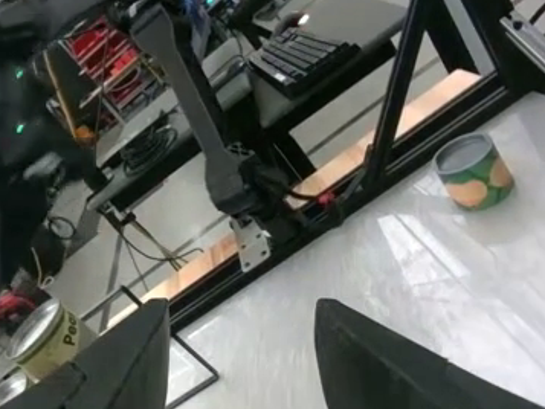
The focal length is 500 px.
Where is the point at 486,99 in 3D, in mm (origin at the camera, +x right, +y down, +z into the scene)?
(276, -136, 704)

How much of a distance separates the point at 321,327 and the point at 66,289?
13.407ft

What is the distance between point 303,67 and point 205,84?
42.1cm

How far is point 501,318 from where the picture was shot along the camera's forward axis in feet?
1.495

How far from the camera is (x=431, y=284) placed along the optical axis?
1.740 ft

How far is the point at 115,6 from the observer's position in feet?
1.943

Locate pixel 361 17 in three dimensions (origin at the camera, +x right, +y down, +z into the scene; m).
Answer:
(0.184, -0.401, 1.129)

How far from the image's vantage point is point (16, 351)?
1.289 ft

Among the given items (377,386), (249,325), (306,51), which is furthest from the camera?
(306,51)

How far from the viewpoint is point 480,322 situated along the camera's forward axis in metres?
0.463

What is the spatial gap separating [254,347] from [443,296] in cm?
23.3

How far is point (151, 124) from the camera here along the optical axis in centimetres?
113.8

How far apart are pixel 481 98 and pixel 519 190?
197mm

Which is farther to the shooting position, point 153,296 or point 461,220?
point 153,296

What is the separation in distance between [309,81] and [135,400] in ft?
3.229

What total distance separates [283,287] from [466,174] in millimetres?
264

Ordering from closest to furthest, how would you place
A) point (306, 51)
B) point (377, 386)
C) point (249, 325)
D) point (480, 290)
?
1. point (377, 386)
2. point (480, 290)
3. point (249, 325)
4. point (306, 51)

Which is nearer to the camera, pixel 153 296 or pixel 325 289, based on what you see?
pixel 325 289

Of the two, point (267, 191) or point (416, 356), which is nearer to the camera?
point (416, 356)

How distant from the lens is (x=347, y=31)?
109.1cm

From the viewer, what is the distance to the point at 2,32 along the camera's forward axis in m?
0.413

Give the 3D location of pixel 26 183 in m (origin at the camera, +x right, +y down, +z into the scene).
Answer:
(-0.198, -0.017, 0.376)

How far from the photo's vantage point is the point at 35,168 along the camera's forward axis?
0.376 metres
